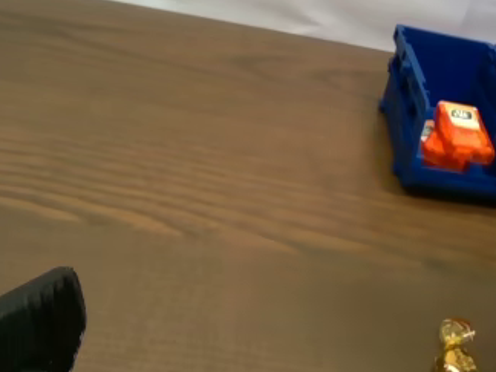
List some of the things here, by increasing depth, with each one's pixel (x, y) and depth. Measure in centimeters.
- orange snack package: [434, 152]; 39.9 cm
- orange snack package: [461, 130]; 41.0 cm

